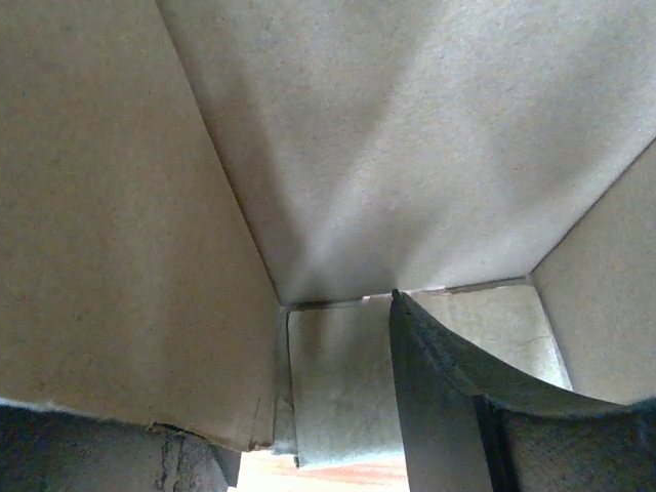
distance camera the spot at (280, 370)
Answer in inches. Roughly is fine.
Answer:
6 inches
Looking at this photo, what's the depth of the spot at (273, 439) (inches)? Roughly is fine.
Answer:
6 inches
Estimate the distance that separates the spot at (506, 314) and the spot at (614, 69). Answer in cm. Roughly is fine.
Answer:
9 centimeters
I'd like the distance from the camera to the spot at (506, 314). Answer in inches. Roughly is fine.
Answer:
6 inches
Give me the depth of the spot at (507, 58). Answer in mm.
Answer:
85 millimeters
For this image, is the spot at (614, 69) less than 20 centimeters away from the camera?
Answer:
yep
